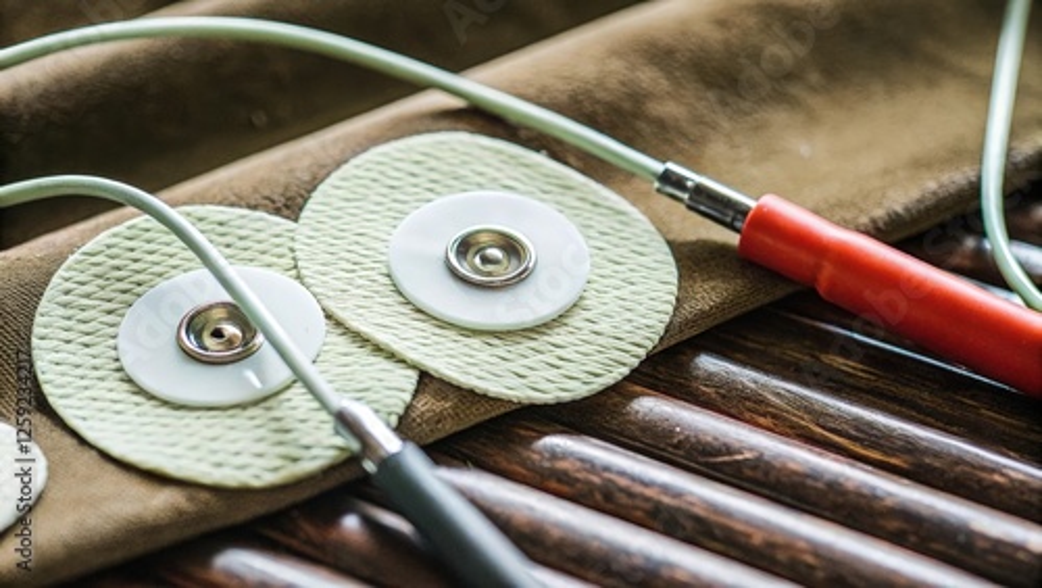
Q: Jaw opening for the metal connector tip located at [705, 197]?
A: 0.2 inches
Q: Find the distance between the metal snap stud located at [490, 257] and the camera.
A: 9.4 inches
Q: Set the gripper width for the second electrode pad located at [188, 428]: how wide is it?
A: 1.7 inches
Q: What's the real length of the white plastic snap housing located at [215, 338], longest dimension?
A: 1.0 inches
